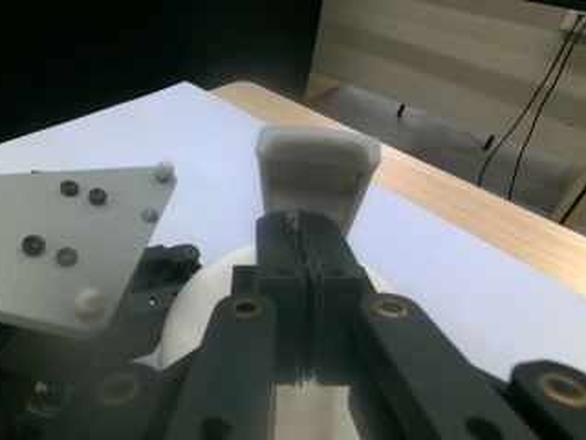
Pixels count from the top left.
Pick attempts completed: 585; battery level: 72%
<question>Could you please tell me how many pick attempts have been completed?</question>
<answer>A total of 585 pick attempts have been completed.</answer>
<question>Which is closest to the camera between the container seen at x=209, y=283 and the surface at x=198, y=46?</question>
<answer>The container seen at x=209, y=283</answer>
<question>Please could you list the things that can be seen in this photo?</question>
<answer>In view are a black gripper, a pale grey object, a round white object, a grey plate with screws, a white sheet on a wooden table, and some dark cables.</answer>
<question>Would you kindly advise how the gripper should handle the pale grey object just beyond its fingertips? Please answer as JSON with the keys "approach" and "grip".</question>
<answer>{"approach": "move in slowly with the jaws open, keeping clear of the round white object below", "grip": "close gently on opposite sides and avoid squeezing hard"}</answer>
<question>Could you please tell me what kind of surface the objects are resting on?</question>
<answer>A wooden table with a white covering</answer>
